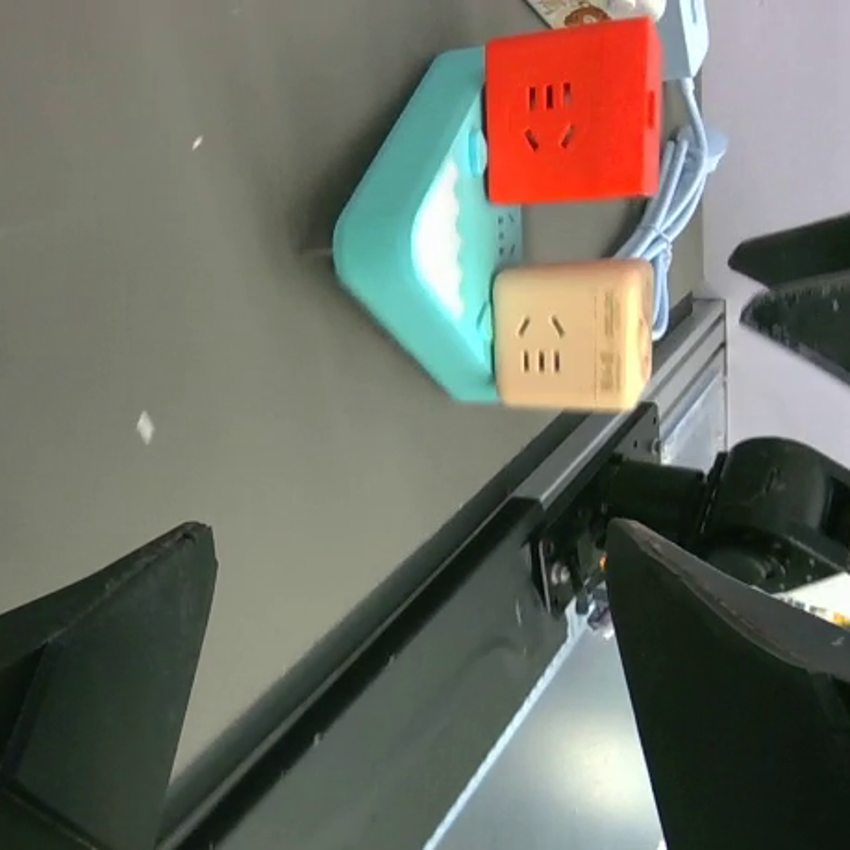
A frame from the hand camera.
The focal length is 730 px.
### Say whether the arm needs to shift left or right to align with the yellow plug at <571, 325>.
right

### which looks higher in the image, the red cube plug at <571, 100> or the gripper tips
the red cube plug at <571, 100>

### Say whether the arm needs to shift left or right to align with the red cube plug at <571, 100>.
right

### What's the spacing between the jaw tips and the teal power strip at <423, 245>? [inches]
5 inches

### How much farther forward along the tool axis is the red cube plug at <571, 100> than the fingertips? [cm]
19 centimetres

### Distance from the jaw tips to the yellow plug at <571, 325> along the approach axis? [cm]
14 centimetres

